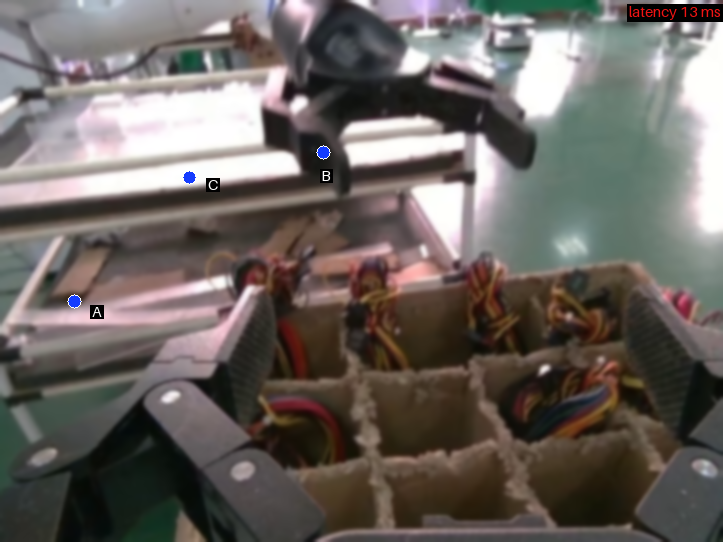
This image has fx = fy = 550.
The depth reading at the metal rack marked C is 1.12 metres.
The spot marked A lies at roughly 1.47 metres from the camera.
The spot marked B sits 0.32 metres from the camera.
